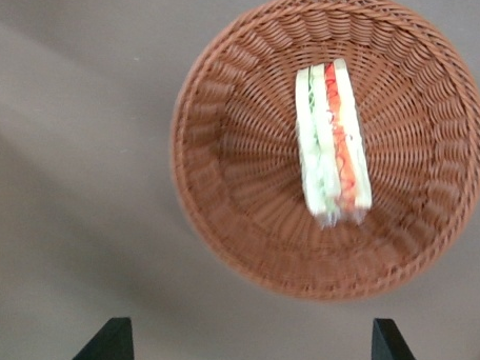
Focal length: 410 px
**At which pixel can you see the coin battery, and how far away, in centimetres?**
Not in this picture.

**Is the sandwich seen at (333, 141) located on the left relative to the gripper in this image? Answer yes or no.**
No.

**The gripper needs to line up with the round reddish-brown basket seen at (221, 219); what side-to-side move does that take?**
5.4 centimeters left.

